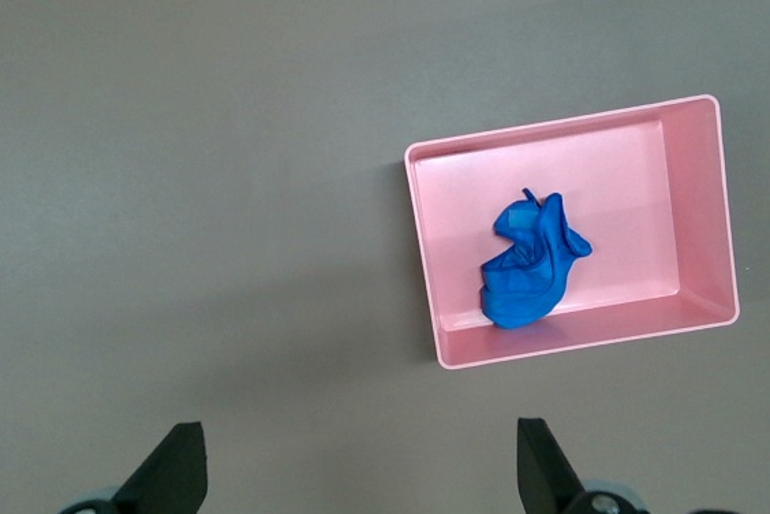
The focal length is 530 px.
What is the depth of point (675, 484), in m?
0.672
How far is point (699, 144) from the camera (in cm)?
55.5
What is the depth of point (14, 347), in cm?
66.8
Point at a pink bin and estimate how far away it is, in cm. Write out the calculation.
Location: (699, 317)
Endpoints: (422, 258), (726, 208)
Span in the image = sqrt((726 - 422)^2 + (258 - 208)^2) = 308 px
Physical span: about 33.1 cm
Depth = focal length * physical span / span in the image = 530 * 33.1 / 308 = 57.0 cm
